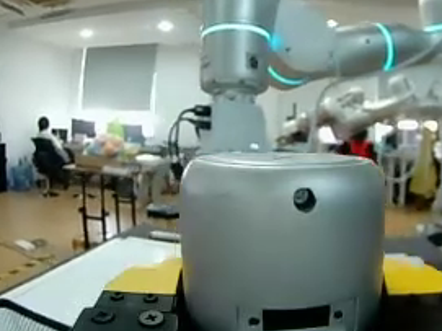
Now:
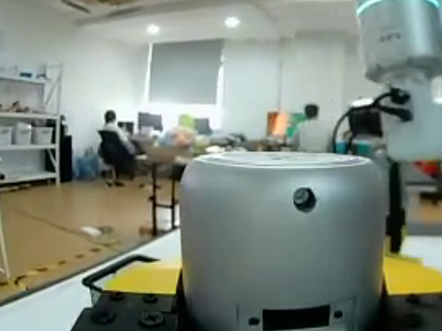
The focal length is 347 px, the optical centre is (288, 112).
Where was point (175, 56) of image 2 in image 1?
[108, 61]
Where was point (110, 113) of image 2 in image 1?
[43, 120]
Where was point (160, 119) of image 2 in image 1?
[93, 126]
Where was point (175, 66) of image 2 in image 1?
[108, 71]
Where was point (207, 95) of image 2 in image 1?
[141, 101]
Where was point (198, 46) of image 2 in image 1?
[131, 51]
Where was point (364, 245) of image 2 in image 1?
on the gripper
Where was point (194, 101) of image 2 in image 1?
[129, 108]
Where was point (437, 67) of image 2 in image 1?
[373, 59]
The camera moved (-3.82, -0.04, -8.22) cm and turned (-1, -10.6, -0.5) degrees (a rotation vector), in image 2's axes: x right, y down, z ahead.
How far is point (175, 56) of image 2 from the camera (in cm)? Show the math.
In image 1: (108, 61)
Lens distortion: too large to triangulate
Depth by eye ≈ 530.1 cm
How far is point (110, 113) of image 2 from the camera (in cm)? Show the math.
In image 1: (43, 120)
Lens distortion: too large to triangulate
Depth by eye ≈ 500.8 cm
